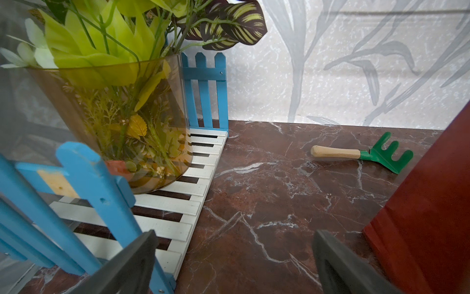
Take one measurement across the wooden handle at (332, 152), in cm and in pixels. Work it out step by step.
True size ≈ 9.4 cm
Edge pixels: (310, 150), (360, 155)
Size in the image = √((360 − 310)² + (155 − 150)²) = 50 px
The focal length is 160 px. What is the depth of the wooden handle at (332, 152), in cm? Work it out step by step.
Distance = focal length × true size ÷ size in the image = 160 × 9.4 ÷ 50 = 30.1 cm
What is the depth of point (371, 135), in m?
0.392
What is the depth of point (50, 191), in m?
0.108
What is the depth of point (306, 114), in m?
0.468
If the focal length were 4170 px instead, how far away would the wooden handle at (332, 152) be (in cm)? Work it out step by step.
Distance = focal length × true size ÷ size in the image = 4170 × 9.4 ÷ 50 = 784.0 cm
